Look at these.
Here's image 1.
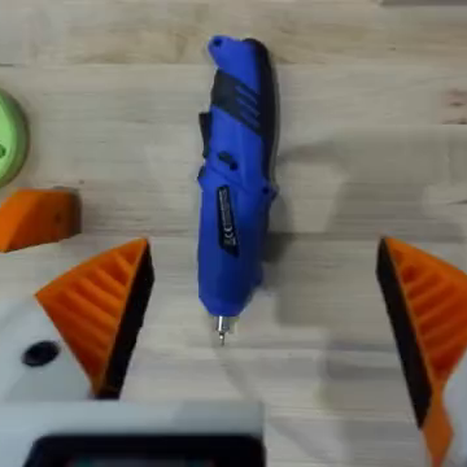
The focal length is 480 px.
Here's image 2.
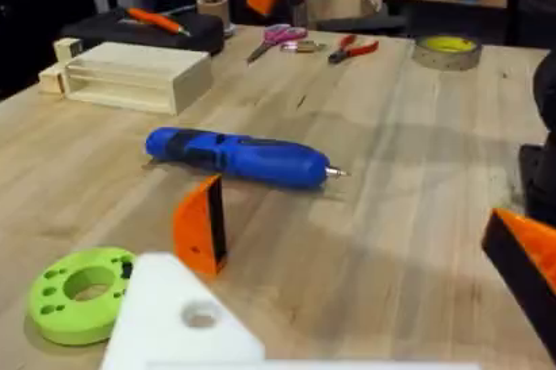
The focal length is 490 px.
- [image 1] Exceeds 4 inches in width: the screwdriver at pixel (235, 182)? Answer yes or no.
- No
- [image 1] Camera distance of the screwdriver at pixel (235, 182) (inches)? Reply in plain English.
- I'd say 13.2 inches.
